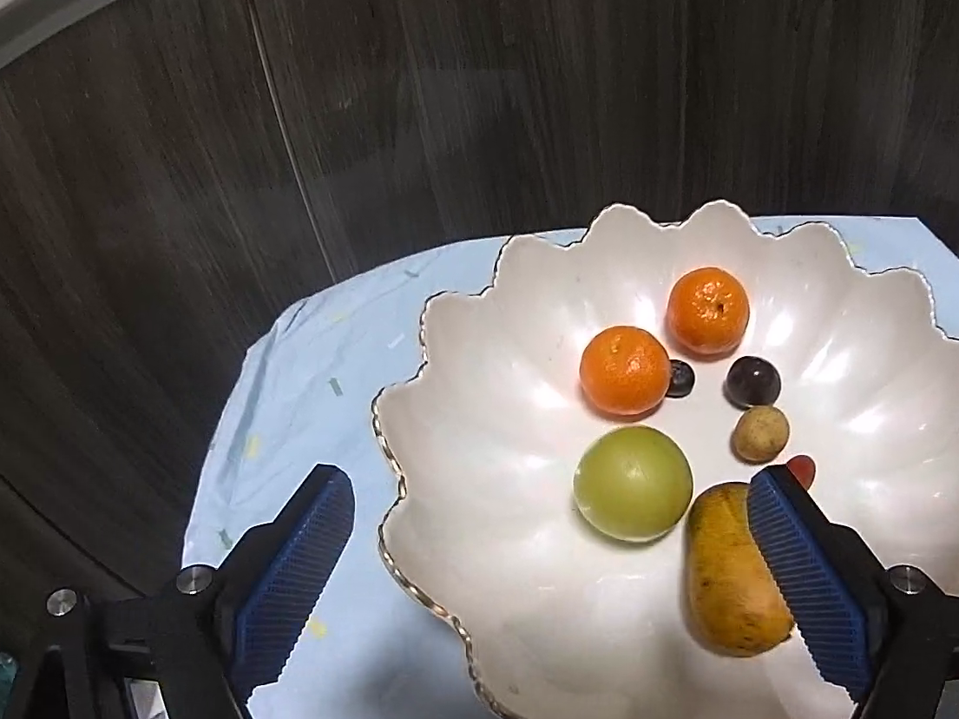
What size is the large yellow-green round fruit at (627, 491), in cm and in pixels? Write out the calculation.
Real span ≈ 4.5 cm
Edges: (599, 530), (668, 437)
Span in pixels = sqrt((668 - 599)^2 + (530 - 437)^2) = 116 px
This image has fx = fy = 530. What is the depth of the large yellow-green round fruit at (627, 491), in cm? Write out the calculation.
Distance = focal length * real span / span in pixels = 530 * 4.5 / 116 = 20.6 cm
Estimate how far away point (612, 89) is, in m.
0.517
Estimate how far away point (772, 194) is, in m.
0.555
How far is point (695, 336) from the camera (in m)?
0.277
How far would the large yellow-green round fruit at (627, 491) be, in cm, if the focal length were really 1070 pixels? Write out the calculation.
Distance = focal length * real span / span in pixels = 1070 * 4.5 / 116 = 41.5 cm
